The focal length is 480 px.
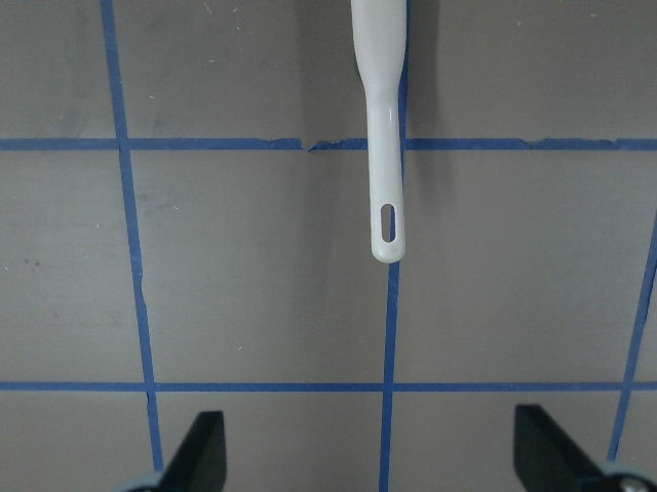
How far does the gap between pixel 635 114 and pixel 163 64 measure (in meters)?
0.397

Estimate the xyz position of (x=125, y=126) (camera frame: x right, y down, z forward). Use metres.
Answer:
(-0.174, -0.103, 0.406)

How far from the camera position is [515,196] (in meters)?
0.422

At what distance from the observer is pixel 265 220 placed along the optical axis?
42.9 centimetres

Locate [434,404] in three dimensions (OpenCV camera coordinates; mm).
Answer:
(107, 160, 485)

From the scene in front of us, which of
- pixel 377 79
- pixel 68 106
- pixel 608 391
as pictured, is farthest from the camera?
pixel 608 391

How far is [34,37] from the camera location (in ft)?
1.262

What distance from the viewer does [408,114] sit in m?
0.401

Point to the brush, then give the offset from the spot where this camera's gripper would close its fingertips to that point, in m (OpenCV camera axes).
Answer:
(381, 132), offset (0.024, -0.140, 0.178)

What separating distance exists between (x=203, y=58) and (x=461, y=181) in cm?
24.1

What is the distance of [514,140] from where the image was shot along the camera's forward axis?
0.408 meters

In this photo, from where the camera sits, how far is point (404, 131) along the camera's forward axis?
1.330 feet

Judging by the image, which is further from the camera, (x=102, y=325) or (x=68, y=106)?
(x=102, y=325)

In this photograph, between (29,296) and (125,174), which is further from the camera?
(29,296)

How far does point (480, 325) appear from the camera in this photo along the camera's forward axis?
459 millimetres

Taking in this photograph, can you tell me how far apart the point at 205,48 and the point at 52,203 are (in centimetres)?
19.5

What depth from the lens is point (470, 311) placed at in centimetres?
45.5

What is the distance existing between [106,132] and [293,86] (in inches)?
6.49
